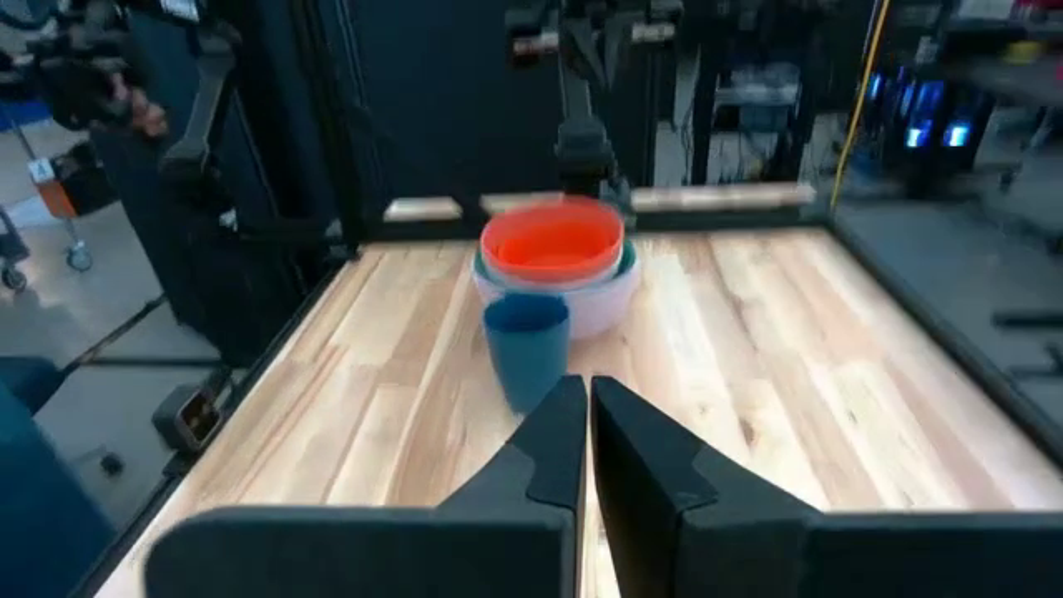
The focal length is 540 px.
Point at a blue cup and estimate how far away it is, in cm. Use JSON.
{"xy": [525, 318], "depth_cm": 50.2}
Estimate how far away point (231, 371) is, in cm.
224.5
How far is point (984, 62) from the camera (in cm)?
272.0
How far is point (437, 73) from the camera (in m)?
1.52
